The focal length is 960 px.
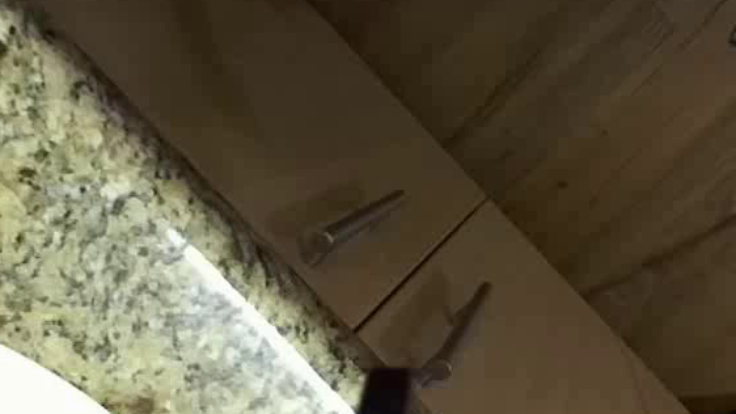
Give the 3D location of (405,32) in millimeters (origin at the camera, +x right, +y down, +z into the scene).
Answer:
(52, -228, 1294)

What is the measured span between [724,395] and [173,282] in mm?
1063

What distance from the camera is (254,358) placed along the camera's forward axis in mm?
425

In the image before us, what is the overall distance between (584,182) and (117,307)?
93.6 cm

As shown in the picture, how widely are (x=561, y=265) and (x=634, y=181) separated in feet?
0.50

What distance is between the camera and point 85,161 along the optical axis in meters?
0.43

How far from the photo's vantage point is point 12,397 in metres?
0.45

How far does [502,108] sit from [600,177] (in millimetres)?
161

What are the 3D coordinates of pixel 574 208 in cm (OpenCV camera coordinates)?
(28.0, 0.2, 128.9)

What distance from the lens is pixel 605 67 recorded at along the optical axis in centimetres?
124.9

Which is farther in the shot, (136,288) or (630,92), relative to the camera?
(630,92)

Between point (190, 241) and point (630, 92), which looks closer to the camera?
point (190, 241)

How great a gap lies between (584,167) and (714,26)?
24.3cm

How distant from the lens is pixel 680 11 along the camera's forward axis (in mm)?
1218

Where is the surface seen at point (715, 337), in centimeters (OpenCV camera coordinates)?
(48.3, 17.9, 127.8)

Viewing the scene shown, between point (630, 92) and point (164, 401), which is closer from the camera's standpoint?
point (164, 401)

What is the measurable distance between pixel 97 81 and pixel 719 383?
108.9 centimetres

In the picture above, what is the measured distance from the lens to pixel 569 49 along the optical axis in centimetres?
125.6

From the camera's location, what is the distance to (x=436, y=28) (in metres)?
1.29

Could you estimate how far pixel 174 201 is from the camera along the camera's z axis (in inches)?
16.69

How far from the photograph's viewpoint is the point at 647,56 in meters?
1.24
